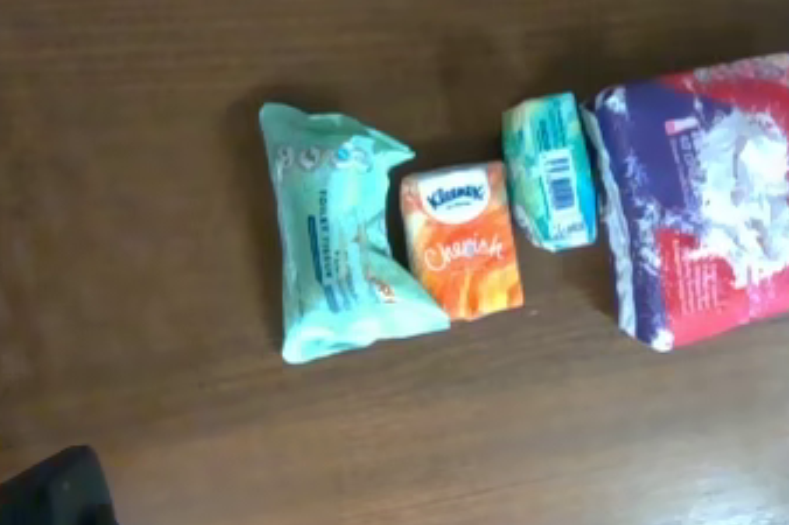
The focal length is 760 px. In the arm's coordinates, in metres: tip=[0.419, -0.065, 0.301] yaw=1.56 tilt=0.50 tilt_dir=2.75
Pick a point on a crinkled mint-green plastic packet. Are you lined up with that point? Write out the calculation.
Crinkled mint-green plastic packet: pixel (355, 299)
Going straight down, the gripper lands at: (374, 290)
Gap right in the picture ≈ -0.009 m
Gap up in the picture ≈ -0.005 m
Picture right, in the arm's axes = (cos(yaw), sin(yaw)) = (cos(1.56), sin(1.56)) = (0.011, 1.000)
Picture up, in the arm's axes = (-sin(yaw), cos(yaw)) = (-1.000, 0.011)
Move = gap right × picture right + gap up × picture up = -0.009 × (0.011, 1.000) + (-0.005) × (-1.000, 0.011) = (0.005, -0.009) m
Goal = tip + move = (0.419, -0.065) + (0.005, -0.009) = (0.424, -0.074) m
Distance to move = √(0.005² + (-0.009)²) = 0.010 m
Lined up (within 0.02 m)? 0.010 < 0.02, so yes
